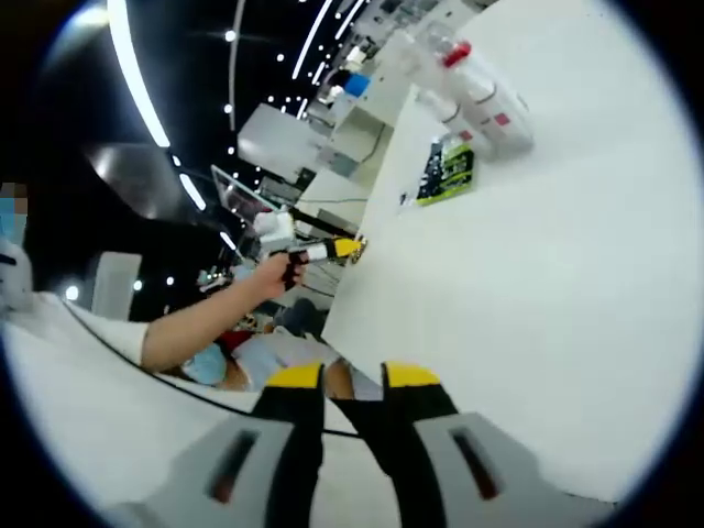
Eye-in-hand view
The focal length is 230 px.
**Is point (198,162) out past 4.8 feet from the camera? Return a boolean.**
True

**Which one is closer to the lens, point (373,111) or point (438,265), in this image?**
Point (438,265).

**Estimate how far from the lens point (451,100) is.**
0.6 feet.

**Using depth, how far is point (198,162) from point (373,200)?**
13.7 feet.

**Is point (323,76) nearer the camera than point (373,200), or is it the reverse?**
Point (373,200).

